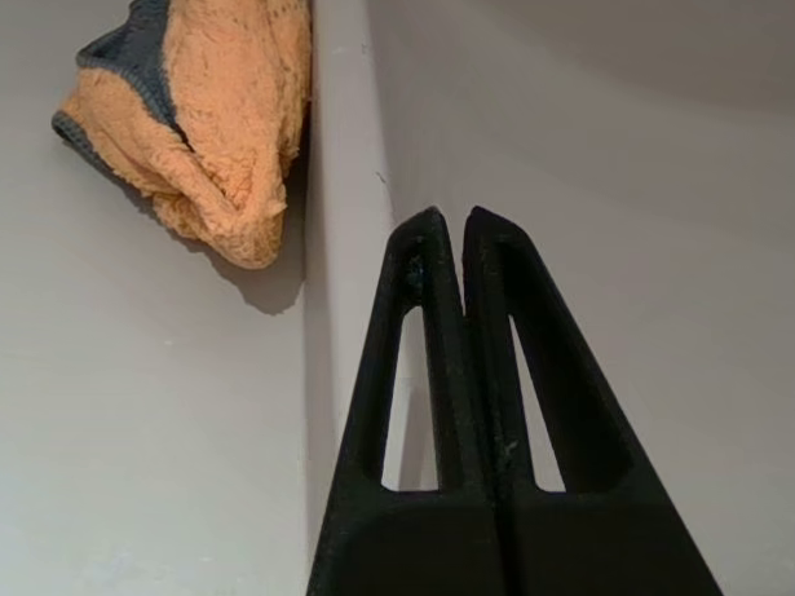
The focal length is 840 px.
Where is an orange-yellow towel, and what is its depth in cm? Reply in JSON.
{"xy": [197, 88], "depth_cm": 22.1}
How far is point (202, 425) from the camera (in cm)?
22.2
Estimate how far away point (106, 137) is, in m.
0.247
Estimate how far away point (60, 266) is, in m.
0.257
